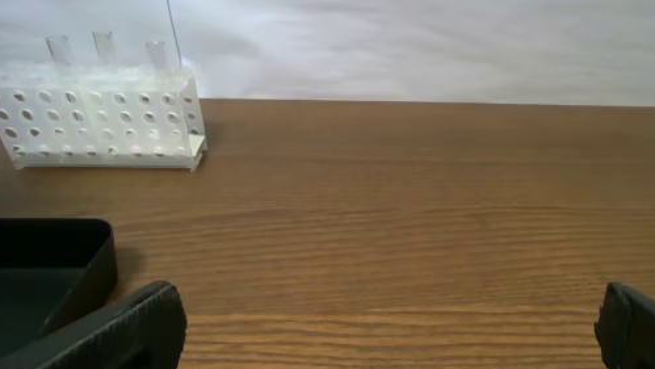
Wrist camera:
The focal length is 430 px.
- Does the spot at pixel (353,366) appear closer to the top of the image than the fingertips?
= No
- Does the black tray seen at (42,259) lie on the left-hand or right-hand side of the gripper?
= left
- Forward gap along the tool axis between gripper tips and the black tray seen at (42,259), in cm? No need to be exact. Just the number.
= 14
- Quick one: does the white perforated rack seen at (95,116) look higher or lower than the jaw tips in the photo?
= Higher
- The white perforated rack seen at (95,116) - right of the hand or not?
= No
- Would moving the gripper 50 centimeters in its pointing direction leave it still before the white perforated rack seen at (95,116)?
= No
